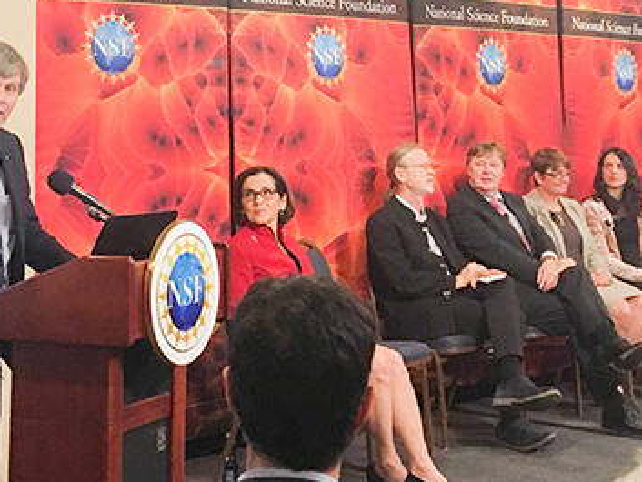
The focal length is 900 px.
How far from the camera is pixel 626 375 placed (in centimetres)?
440

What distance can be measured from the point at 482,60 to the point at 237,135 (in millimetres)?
1578

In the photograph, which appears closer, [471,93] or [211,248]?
[211,248]

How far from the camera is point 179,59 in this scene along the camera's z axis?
3.90m

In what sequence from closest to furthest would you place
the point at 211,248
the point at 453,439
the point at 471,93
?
1. the point at 211,248
2. the point at 453,439
3. the point at 471,93

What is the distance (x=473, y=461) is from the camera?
3489 millimetres

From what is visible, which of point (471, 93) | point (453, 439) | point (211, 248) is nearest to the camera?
point (211, 248)

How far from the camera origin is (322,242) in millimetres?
4253

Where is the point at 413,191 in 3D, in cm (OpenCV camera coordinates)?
(42, -22, 417)

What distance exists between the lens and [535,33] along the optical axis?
5091 millimetres

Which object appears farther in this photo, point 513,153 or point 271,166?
point 513,153

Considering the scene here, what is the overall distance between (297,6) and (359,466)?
213 centimetres

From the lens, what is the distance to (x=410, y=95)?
459cm

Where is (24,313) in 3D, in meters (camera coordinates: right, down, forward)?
(-0.60, 0.15, 1.80)

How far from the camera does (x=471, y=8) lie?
4855mm

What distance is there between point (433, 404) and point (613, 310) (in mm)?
989

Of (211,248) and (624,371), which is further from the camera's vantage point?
(624,371)

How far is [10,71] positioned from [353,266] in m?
2.38

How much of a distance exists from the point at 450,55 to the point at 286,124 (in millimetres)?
1106

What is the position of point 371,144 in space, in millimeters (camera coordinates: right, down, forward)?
(248, -471, 4444)

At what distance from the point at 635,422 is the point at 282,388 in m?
3.23

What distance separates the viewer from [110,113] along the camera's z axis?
3.71 m

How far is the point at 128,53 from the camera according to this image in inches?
149
